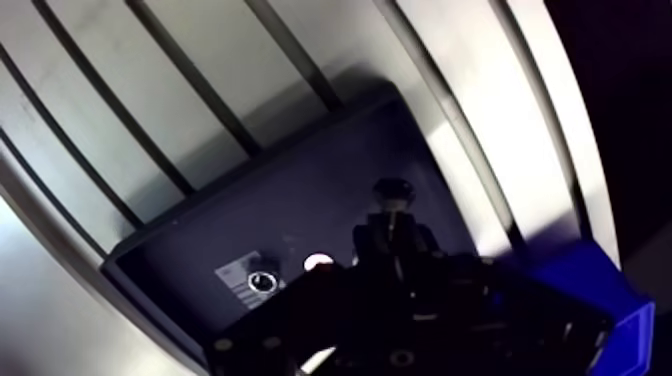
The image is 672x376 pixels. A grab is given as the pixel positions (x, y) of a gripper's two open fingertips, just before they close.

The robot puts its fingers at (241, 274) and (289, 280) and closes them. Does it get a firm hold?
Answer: Yes

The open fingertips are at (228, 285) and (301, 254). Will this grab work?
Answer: Yes

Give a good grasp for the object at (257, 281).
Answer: [[259, 235], [269, 304]]

